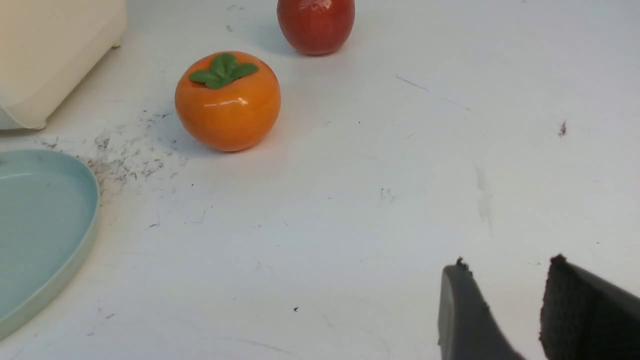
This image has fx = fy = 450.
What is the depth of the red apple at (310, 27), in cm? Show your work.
True size ~ 7.4 cm
Edges: (280, 27), (352, 27)
Apparent size = 352 - 280 = 72 px
Distance from the camera = focal length * true size / apparent size = 450 * 7.4 / 72 = 46.2 cm
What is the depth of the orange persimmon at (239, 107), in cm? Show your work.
True size ~ 8.1 cm
Edges: (186, 71), (271, 128)
Apparent size = sqrt((271 - 186)**2 + (128 - 71)**2) = 102 px
Distance from the camera = focal length * true size / apparent size = 450 * 8.1 / 102 = 35.7 cm
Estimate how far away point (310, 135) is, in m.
0.38
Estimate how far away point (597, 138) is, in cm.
34.6
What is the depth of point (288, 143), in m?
0.38
